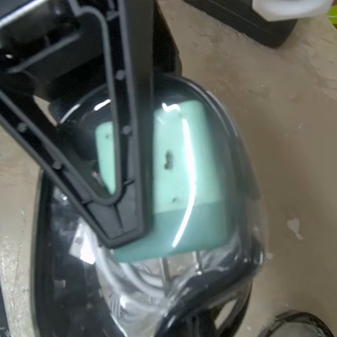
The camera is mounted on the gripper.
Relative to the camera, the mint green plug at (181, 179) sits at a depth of 3.8in.
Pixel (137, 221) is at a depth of 3.7in.
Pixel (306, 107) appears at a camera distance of 19.4in.
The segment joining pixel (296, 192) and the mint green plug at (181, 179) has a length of 15.2in.
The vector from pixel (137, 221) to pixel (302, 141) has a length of 17.5in.
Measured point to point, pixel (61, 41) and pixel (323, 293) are 16.7in apart.
